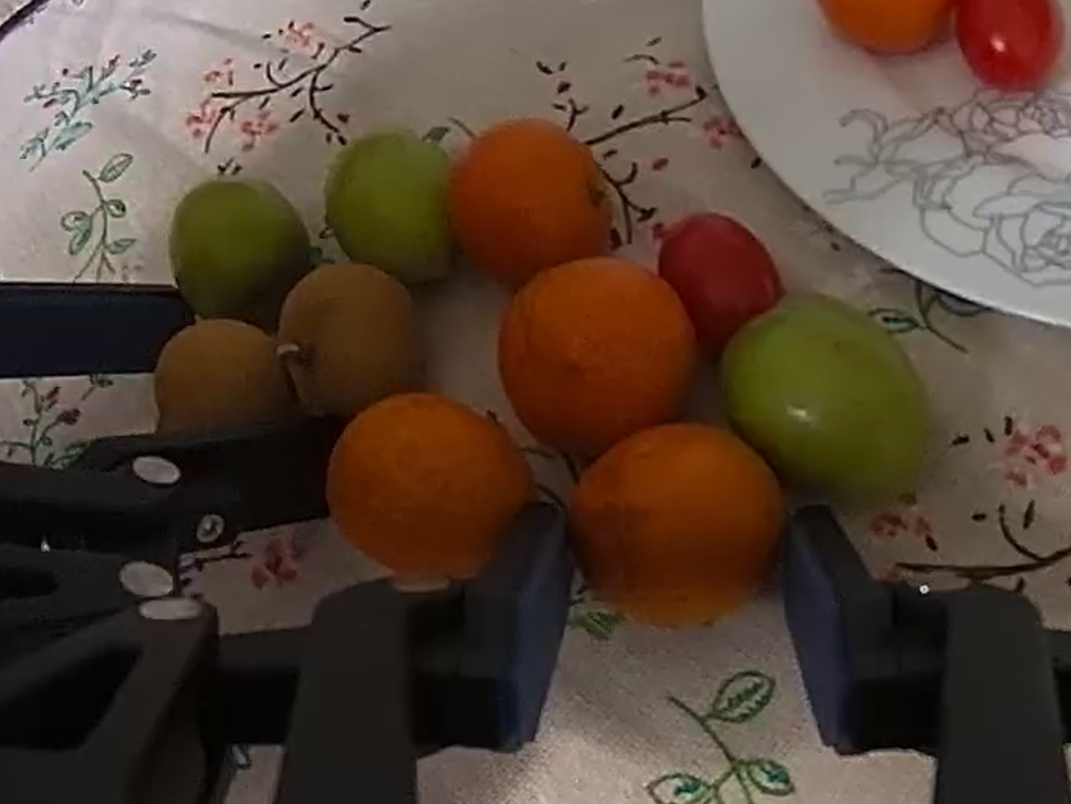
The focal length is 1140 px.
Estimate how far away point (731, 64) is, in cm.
23.1
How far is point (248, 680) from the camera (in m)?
0.085
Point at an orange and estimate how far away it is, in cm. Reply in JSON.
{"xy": [676, 523], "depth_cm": 15.5}
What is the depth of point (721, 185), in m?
0.221
